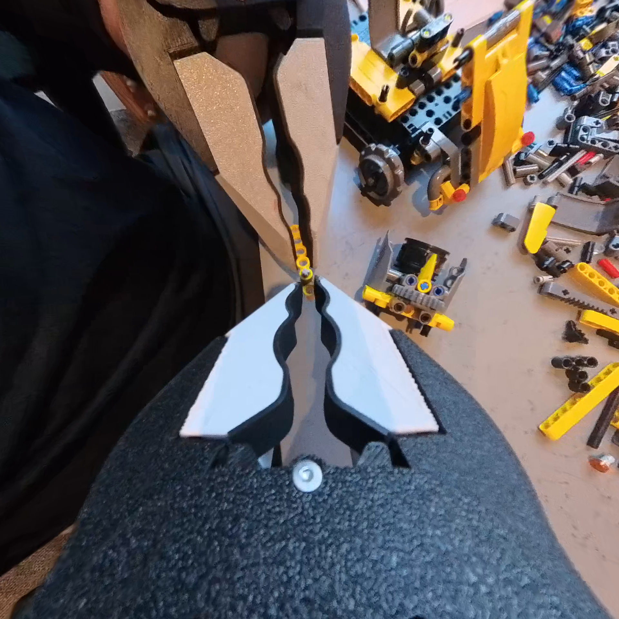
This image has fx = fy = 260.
Does the spot at pixel (447,393) fall at a range of less than 12 centimeters from the camera?

yes

Camera distance of the spot at pixel (578,559), in cm?

around 16.2 centimeters

Depth reading at the spot at pixel (83,8), in cm?

around 15.3 centimeters

How much more distant from the viewpoint is the spot at pixel (68,335) than the spot at pixel (570,603), in cm?

around 10.5 centimeters

If I drew a straight line from the spot at pixel (83,8) to the spot at pixel (447,393), how long would it be, in cm?

around 27.6 centimeters

